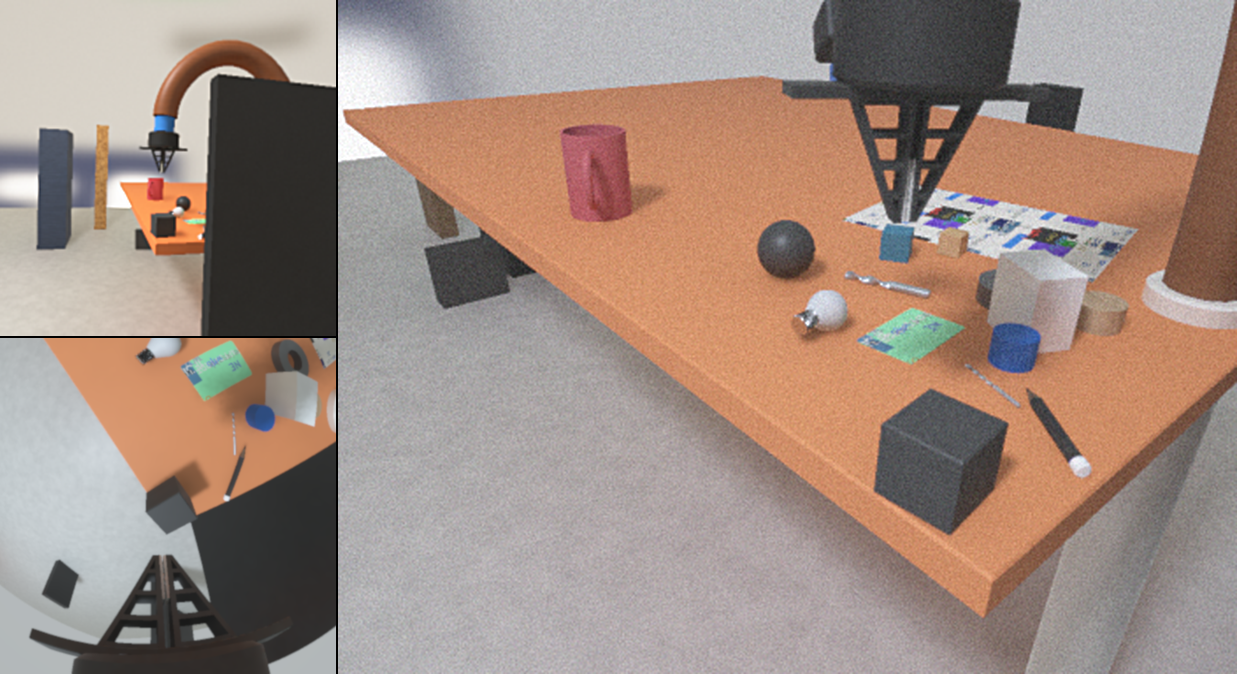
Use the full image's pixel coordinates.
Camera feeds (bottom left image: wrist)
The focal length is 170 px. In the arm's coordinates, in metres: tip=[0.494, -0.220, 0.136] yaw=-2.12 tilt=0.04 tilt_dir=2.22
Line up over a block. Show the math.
Block: at (170, 506)
Going straight down, the gripper lands at: (156, 469)
Offset right in the picture ≈ 0.016 m
Offset up in the picture ≈ -0.026 m
Picture right, in the arm's axes = (cos(yaw), sin(yaw)) = (cos(-2.12), sin(-2.12)) = (-0.522, -0.853)
Picture up, in the arm's axes = (-sin(yaw), cos(yaw)) = (0.853, -0.522)
Move = offset right * picture right + offset up * picture up = 0.016 * (-0.522, -0.853) + (-0.026) * (0.853, -0.522) = (-0.031, 0.000) m
New position = tip + move = (0.494, -0.220) + (-0.031, 0.000) = (0.463, -0.220) m
Length of the move = sqrt((-0.031)^2 + 0.000^2) = 0.031 m
Lined up already (within 0.02 m)? 0.031 >= 0.02, so no
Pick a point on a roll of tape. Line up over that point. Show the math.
Roll of tape: at (281, 365)
Going straight down, the gripper lands at: (156, 469)
Offset right in the picture ≈ 0.166 m
Offset up in the picture ≈ 0.175 m
Picture right, in the arm's axes = (cos(yaw), sin(yaw)) = (cos(-2.12), sin(-2.12)) = (-0.522, -0.853)
Picture up, in the arm's axes = (-sin(yaw), cos(yaw)) = (0.853, -0.522)
Move = offset right * picture right + offset up * picture up = 0.166 * (-0.522, -0.853) + 0.175 * (0.853, -0.522) = (0.063, -0.233) m
New position = tip + move = (0.494, -0.220) + (0.063, -0.233) = (0.557, -0.453) m
Length of the move = sqrt(0.063^2 + (-0.233)^2) = 0.241 m
Lined up already (within 0.02 m)? 0.241 >= 0.02, so no
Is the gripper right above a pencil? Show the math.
Pencil: at (234, 476)
Going straight down, the gripper lands at: (156, 469)
Offset right in the picture ≈ 0.117 m
Offset up in the picture ≈ -0.001 m
Picture right, in the arm's axes = (cos(yaw), sin(yaw)) = (cos(-2.12), sin(-2.12)) = (-0.522, -0.853)
Picture up, in the arm's axes = (-sin(yaw), cos(yaw)) = (0.853, -0.522)
Move = offset right * picture right + offset up * picture up = 0.117 * (-0.522, -0.853) + (-0.001) * (0.853, -0.522) = (-0.062, -0.099) m
New position = tip + move = (0.494, -0.220) + (-0.062, -0.099) = (0.432, -0.319) m
Length of the move = sqrt((-0.062)^2 + (-0.099)^2) = 0.117 m
Lined up (within 0.02 m)? 0.117 >= 0.02, so no
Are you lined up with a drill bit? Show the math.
Drill bit: at (233, 427)
Going straight down, the gripper lands at: (156, 469)
Offset right in the picture ≈ 0.104 m
Offset up in the picture ≈ 0.068 m
Picture right, in the arm's axes = (cos(yaw), sin(yaw)) = (cos(-2.12), sin(-2.12)) = (-0.522, -0.853)
Picture up, in the arm's axes = (-sin(yaw), cos(yaw)) = (0.853, -0.522)
Move = offset right * picture right + offset up * picture up = 0.104 * (-0.522, -0.853) + 0.068 * (0.853, -0.522) = (0.004, -0.124) m
New position = tip + move = (0.494, -0.220) + (0.004, -0.124) = (0.498, -0.344) m
Length of the move = sqrt(0.004^2 + (-0.124)^2) = 0.124 m
Lined up (within 0.02 m)? 0.124 >= 0.02, so no
